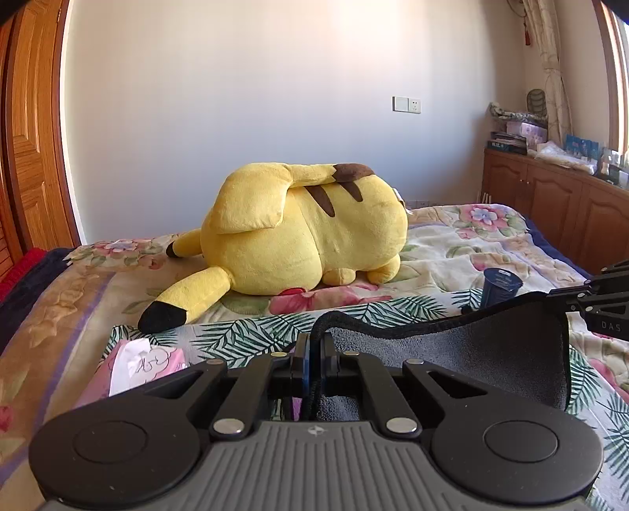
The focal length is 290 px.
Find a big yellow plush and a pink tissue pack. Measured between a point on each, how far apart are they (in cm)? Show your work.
Big yellow plush: pixel (298, 236), depth ~ 47.2 cm
Pink tissue pack: pixel (137, 365), depth ~ 22.5 cm
Offset across the image ~ 20.0 cm
Depth offset = 47.2 - 22.5 = 24.7 cm
Total distance = sqrt(offset across the image**2 + depth offset**2) = sqrt(20.0**2 + 24.7**2) = 31.8 cm
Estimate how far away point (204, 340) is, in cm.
36.0
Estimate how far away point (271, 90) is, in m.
1.191
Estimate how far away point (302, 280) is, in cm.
48.7
